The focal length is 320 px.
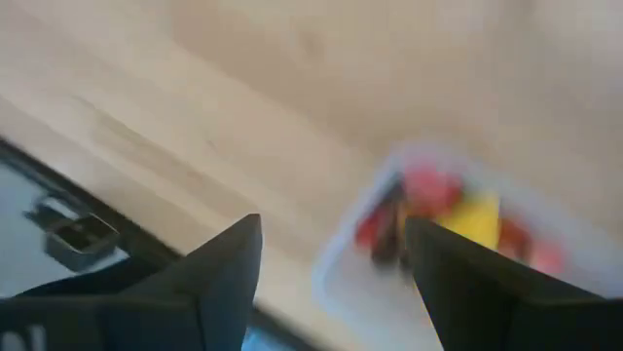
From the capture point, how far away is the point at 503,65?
8.24 inches

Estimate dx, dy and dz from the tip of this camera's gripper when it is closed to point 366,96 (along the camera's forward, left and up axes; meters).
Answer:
(0.128, -0.029, 0.078)

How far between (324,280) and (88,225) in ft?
0.791

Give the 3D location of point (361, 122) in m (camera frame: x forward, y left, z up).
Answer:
(0.243, -0.037, 0.041)

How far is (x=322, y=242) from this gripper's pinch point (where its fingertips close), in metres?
0.174

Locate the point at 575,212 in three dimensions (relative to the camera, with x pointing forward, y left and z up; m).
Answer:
(0.221, -0.187, -0.026)

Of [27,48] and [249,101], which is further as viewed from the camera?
[27,48]

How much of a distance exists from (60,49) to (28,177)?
0.147 m

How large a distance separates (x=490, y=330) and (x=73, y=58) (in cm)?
37.1

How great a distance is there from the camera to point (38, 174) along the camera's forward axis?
1.090 ft

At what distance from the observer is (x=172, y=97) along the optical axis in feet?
0.905

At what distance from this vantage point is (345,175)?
0.257m

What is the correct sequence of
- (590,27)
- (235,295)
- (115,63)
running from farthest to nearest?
(115,63)
(590,27)
(235,295)

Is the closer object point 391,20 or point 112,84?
point 391,20

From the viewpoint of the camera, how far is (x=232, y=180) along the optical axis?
0.284 metres

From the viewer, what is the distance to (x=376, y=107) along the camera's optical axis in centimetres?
23.7

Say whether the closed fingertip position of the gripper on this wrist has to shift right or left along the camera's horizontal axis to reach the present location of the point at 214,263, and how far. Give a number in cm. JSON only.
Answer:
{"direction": "left", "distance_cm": 3.2}

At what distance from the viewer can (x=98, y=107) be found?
29.7cm

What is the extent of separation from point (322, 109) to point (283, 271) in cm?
15.4

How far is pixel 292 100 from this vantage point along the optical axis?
252 millimetres

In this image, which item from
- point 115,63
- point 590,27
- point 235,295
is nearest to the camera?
point 235,295

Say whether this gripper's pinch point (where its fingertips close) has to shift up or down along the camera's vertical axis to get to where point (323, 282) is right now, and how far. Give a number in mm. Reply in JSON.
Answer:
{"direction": "down", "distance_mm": 80}

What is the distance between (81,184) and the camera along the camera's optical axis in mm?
327

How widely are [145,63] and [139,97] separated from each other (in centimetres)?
3.1

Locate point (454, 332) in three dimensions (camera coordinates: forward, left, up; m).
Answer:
(0.078, -0.035, -0.039)

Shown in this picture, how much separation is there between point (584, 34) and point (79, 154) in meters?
0.432

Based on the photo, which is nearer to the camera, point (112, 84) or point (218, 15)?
point (218, 15)
